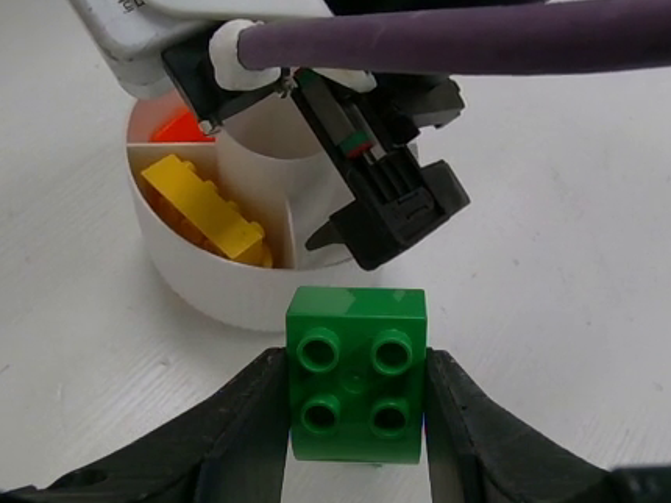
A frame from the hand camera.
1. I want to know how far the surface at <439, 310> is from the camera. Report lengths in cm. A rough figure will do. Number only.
39
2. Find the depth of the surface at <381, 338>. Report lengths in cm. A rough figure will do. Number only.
13
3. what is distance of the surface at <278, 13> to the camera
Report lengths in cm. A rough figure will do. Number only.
13
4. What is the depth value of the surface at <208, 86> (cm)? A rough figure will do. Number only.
14
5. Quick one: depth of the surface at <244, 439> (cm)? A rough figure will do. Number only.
10
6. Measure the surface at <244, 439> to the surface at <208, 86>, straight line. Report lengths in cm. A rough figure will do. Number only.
8
